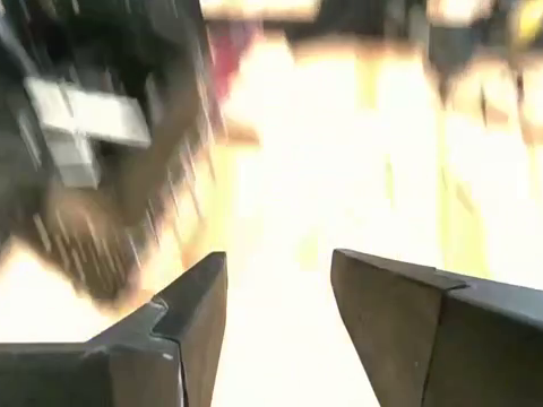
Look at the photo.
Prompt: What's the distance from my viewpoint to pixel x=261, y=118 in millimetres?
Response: 553

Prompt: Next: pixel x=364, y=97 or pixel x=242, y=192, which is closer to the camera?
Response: pixel x=242, y=192

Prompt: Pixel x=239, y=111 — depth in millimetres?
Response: 565

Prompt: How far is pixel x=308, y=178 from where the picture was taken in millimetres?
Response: 480

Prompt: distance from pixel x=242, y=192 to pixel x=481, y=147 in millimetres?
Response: 317

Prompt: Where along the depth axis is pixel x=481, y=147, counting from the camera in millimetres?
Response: 494

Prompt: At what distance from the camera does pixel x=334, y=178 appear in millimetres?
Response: 478

